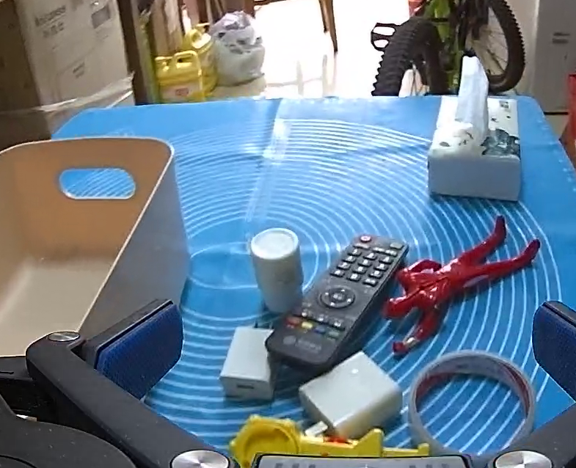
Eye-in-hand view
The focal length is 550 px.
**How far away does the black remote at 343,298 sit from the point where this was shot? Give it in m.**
It's roughly 0.403 metres from the lens.

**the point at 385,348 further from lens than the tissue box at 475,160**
no

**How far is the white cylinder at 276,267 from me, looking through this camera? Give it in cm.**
Roughly 40.6 centimetres.

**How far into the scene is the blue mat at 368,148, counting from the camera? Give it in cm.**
Looks like 62.8 centimetres.

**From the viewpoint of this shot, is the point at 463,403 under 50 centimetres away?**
yes

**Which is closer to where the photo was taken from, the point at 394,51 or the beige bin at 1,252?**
The nearer one is the beige bin at 1,252.

